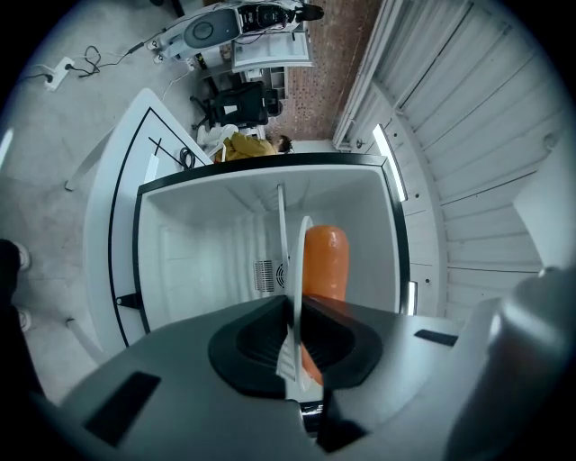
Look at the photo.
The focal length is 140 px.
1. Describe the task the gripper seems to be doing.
Moving a plate into or out of a fridge
2. Please report the distance between the lens and the plate at (298,276). (Unit: centimetres) Return JSON.
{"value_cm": 8.7}
3. How far into the scene is the sausage at (324,260), counting from the camera? (Unit: centimetres) Return JSON.
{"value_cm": 10.5}
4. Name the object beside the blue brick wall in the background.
The brick wall is reddish-brown, not blue; a black office chair is near it
5. Can you tell how far the point at (327,122) is from the camera? (Unit: centimetres) Return JSON.
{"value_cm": 264.4}
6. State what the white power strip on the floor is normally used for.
Supplying electricity to several plugs
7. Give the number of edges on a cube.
12
8. How far off is the point at (215,181) from whoever took this picture? (Unit: centimetres) Return JSON.
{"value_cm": 17.6}
